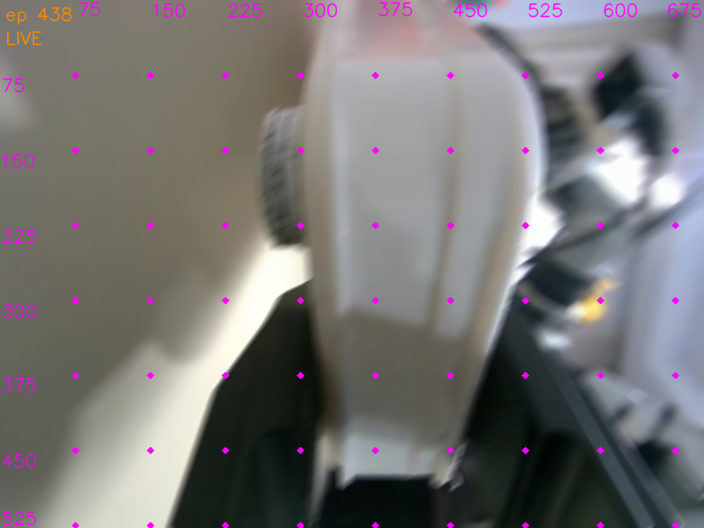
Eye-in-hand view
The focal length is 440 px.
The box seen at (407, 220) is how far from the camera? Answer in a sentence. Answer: The depth is 5.8 centimetres.
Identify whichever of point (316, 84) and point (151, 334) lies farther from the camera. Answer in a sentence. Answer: Point (151, 334) is the farther one.
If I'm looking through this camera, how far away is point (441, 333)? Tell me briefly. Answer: About 6.2 centimetres.
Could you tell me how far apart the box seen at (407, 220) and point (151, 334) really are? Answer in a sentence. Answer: It's about 6.4 centimetres.
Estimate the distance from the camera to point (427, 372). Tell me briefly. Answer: About 6.5 centimetres.
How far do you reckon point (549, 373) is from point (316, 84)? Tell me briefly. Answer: Around 5.4 centimetres.
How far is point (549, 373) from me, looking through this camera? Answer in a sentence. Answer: I'd estimate 6.4 centimetres.
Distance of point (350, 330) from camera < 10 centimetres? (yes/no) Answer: Yes
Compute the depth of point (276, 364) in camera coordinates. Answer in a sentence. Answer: The camera is 6.5 centimetres from point (276, 364).
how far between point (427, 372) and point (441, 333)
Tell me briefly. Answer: Roughly 0.7 centimetres in a straight line.
